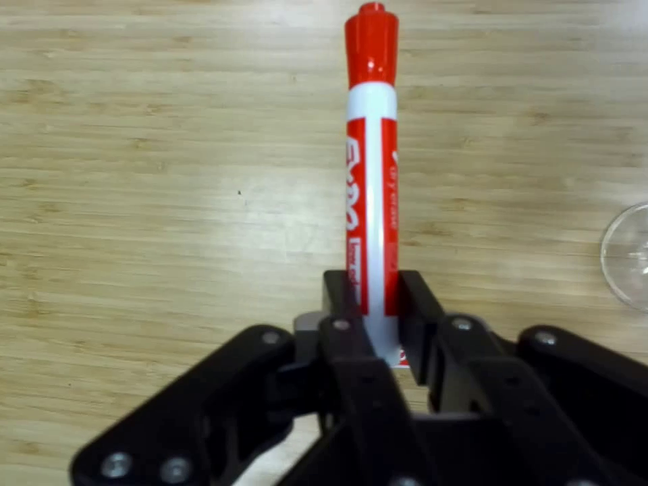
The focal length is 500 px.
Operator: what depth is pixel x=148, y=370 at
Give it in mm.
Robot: 319 mm
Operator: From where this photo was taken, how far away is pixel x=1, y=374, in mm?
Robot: 325 mm
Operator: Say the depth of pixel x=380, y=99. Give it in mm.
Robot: 164 mm
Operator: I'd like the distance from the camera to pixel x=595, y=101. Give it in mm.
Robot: 309 mm
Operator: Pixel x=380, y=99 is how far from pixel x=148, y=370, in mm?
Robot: 244 mm
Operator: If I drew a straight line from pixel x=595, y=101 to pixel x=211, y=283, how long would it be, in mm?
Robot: 260 mm
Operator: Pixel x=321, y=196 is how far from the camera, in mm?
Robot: 317 mm
